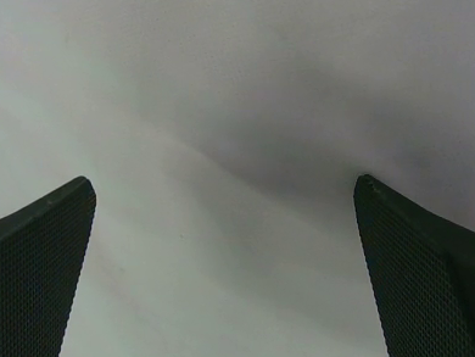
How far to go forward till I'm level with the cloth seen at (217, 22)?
It's 44 mm.
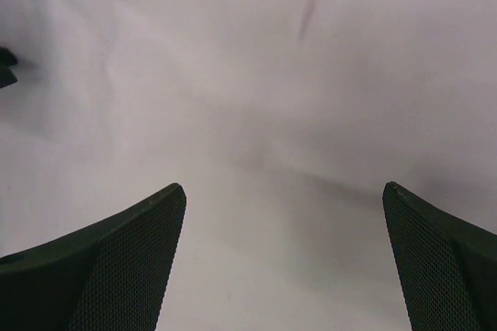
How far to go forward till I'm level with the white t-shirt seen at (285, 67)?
It's 72 mm.
